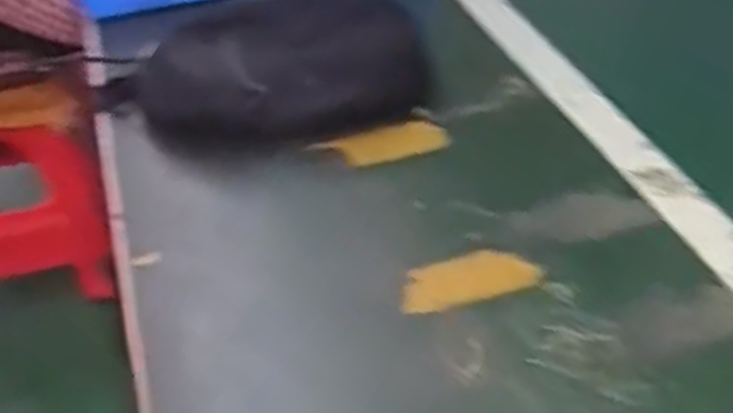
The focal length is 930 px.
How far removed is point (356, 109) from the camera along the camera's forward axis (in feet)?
2.731

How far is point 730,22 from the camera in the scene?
0.931m

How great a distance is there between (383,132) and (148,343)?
11.76 inches

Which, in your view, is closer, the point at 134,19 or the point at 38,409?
the point at 134,19

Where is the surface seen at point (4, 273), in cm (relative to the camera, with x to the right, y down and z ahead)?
(-64.6, 11.9, 163.7)

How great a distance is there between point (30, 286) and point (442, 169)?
3.716ft

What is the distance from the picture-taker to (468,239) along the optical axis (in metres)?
0.697

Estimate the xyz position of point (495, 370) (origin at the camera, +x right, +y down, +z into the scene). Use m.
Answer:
(0.081, 0.103, 0.597)

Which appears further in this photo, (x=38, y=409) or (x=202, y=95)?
(x=38, y=409)

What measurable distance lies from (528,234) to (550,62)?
28.4cm

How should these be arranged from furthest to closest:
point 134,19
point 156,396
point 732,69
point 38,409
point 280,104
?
point 38,409, point 134,19, point 732,69, point 280,104, point 156,396

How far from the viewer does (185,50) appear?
0.861m

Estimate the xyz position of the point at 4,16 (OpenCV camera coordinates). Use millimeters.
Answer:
(-598, -313, 1501)

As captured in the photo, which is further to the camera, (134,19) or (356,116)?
(134,19)

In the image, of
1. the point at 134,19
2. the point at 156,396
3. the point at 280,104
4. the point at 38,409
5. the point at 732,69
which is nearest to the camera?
the point at 156,396

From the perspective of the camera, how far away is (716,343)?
60.4 centimetres

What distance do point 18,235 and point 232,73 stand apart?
3.098ft

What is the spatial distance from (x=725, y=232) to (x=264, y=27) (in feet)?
1.409

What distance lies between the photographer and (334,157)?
78.4 cm

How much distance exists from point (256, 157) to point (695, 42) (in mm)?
459

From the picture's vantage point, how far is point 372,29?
0.899 metres

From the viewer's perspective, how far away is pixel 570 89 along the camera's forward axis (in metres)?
0.872

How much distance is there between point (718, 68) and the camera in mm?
941
